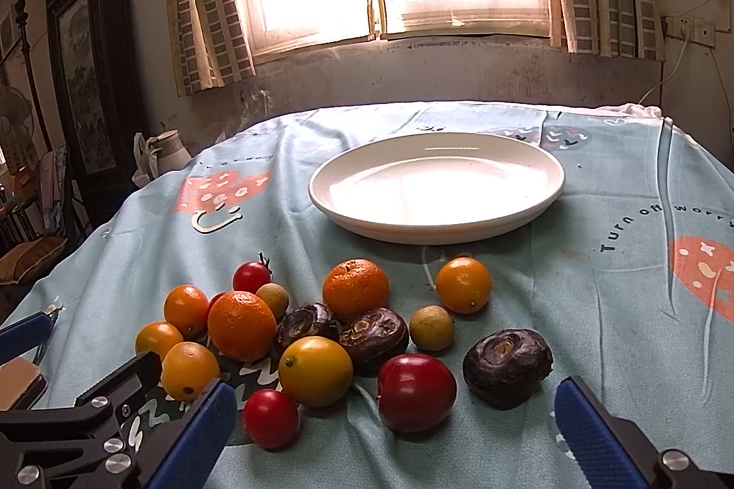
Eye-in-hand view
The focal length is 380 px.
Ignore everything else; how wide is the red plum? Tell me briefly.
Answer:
That'd be about 3.7 cm.
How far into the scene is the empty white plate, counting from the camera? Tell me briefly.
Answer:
I'd estimate 39.7 cm.
